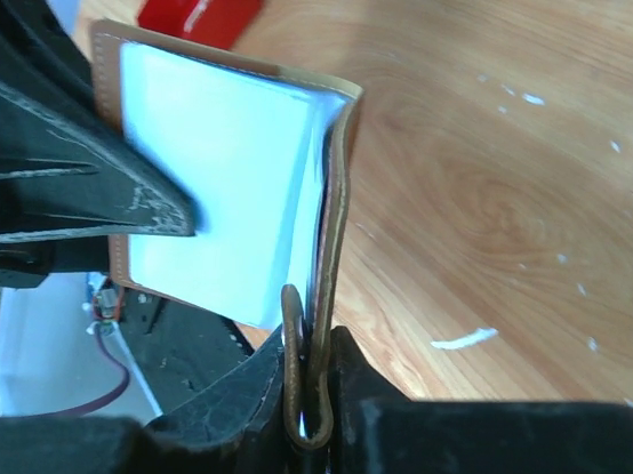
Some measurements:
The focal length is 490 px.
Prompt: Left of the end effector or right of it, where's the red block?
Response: left

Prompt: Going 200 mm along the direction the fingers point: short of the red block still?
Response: Yes.

